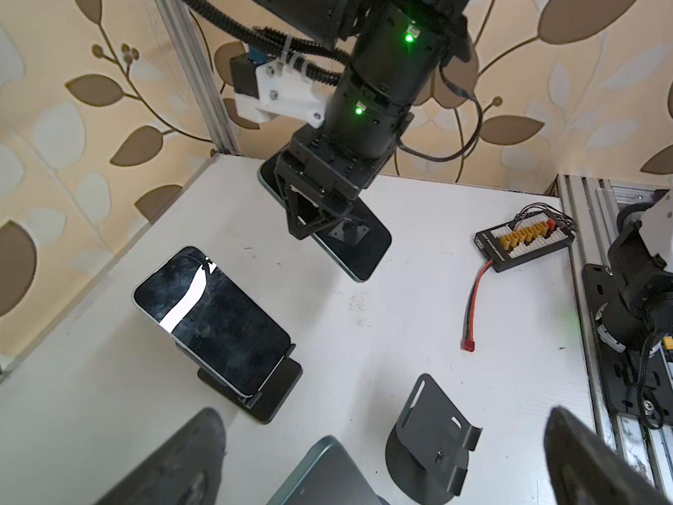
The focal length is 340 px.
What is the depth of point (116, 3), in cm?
52.7
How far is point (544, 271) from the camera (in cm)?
49.7
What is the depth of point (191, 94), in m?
0.69
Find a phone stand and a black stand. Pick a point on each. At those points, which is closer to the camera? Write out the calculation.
Phone stand: pixel (432, 440), depth ≈ 29.2 cm
Black stand: pixel (290, 372), depth ≈ 40.4 cm
Depths: 29.2 < 40.4
Closer to the camera: phone stand
